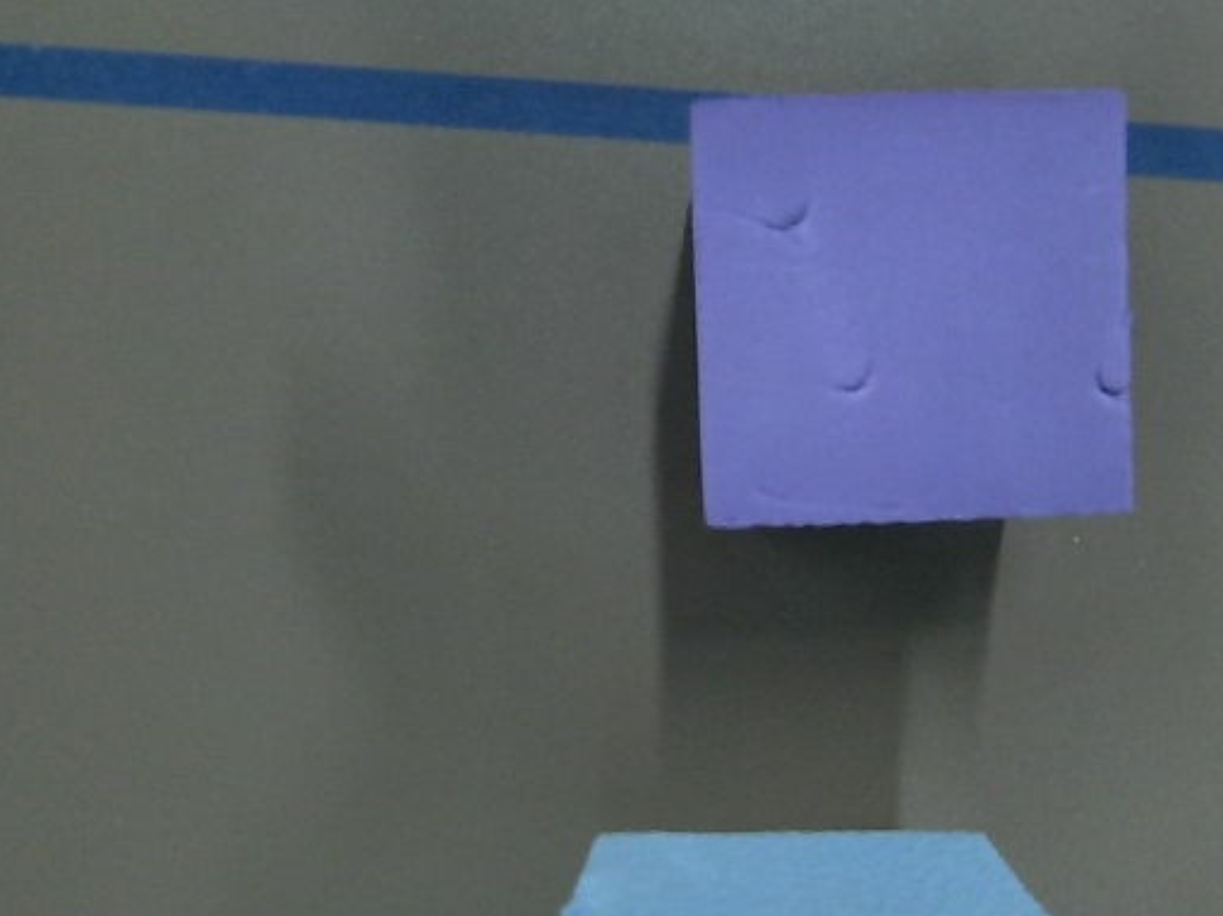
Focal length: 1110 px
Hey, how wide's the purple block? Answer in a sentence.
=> I'd say 60 mm.
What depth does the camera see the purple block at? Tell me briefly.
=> Approximately 155 mm.
